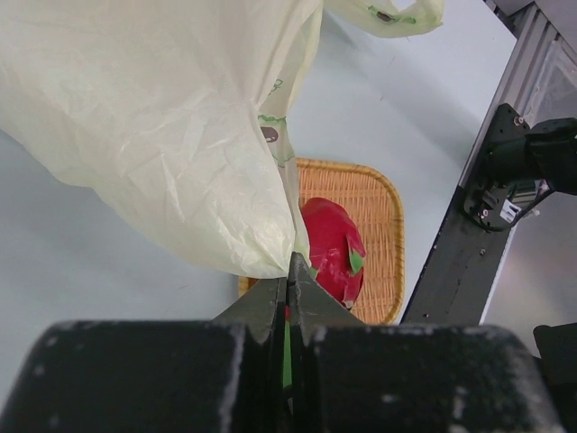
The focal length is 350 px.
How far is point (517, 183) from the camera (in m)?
0.502
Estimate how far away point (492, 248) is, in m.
0.510
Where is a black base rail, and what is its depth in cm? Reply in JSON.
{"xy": [451, 262], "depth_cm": 48.0}
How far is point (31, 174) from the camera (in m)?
0.301
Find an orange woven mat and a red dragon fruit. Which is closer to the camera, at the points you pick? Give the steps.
Orange woven mat: at (374, 203), depth ≈ 42.1 cm
Red dragon fruit: at (329, 245), depth ≈ 30.2 cm
Depths: 30.2 < 42.1
Answer: red dragon fruit
